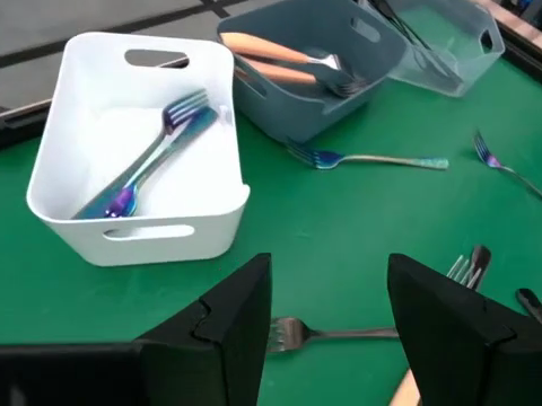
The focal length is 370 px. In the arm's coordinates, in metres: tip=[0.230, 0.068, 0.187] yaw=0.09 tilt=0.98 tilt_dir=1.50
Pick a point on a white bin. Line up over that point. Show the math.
White bin: pixel (111, 96)
Where the gripper would land: (250, 383)
Gap right in the image ~ -0.157 m
Gap up in the image ~ 0.245 m
Image right, in the arm's axes = (cos(yaw), sin(yaw)) = (cos(0.09), sin(0.09)) = (0.996, 0.090)
Image up, in the arm's axes = (-sin(yaw), cos(yaw)) = (-0.090, 0.996)
Move = gap right * image right + gap up * image up = -0.157 * (0.996, 0.090) + 0.245 * (-0.090, 0.996) = (-0.178, 0.230) m
Target = tip + move = (0.230, 0.068) + (-0.178, 0.230) = (0.052, 0.298) m
Distance to move = sqrt((-0.178)**2 + 0.230**2) = 0.291 m
Lined up before the move (within 0.02 m)? 0.291 >= 0.02, so no
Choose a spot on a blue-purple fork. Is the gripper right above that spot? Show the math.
Blue-purple fork: pixel (486, 156)
Where the gripper would land: (250, 383)
Gap right in the image ~ 0.282 m
Gap up in the image ~ 0.273 m
Image right, in the arm's axes = (cos(yaw), sin(yaw)) = (cos(0.09), sin(0.09)) = (0.996, 0.090)
Image up, in the arm's axes = (-sin(yaw), cos(yaw)) = (-0.090, 0.996)
Move = gap right * image right + gap up * image up = 0.282 * (0.996, 0.090) + 0.273 * (-0.090, 0.996) = (0.256, 0.297) m
Target = tip + move = (0.230, 0.068) + (0.256, 0.297) = (0.486, 0.365) m
Distance to move = sqrt(0.256**2 + 0.297**2) = 0.392 m
Lined up (within 0.02 m)? 0.392 >= 0.02, so no
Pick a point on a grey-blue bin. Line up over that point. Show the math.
Grey-blue bin: pixel (314, 26)
Where the gripper would land: (250, 383)
Gap right in the image ~ 0.047 m
Gap up in the image ~ 0.413 m
Image right, in the arm's axes = (cos(yaw), sin(yaw)) = (cos(0.09), sin(0.09)) = (0.996, 0.090)
Image up, in the arm's axes = (-sin(yaw), cos(yaw)) = (-0.090, 0.996)
Move = gap right * image right + gap up * image up = 0.047 * (0.996, 0.090) + 0.413 * (-0.090, 0.996) = (0.010, 0.416) m
Target = tip + move = (0.230, 0.068) + (0.010, 0.416) = (0.240, 0.484) m
Distance to move = sqrt(0.010**2 + 0.416**2) = 0.416 m
Lined up before the move (within 0.02 m)? 0.416 >= 0.02, so no
